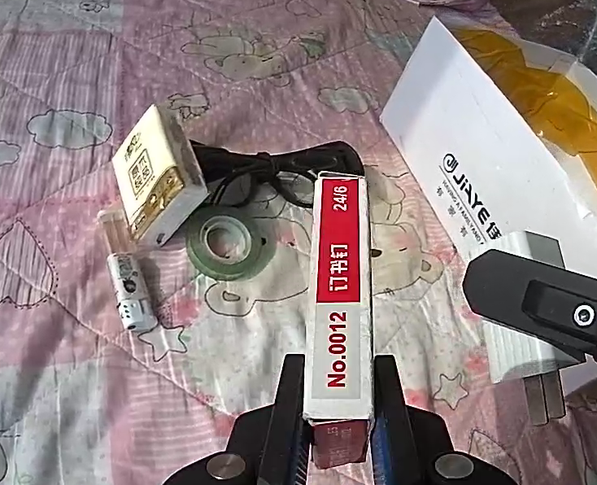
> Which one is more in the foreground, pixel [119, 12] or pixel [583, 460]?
Pixel [583, 460].
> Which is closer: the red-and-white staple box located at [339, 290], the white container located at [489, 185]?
The red-and-white staple box.
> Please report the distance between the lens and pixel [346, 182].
134 mm.
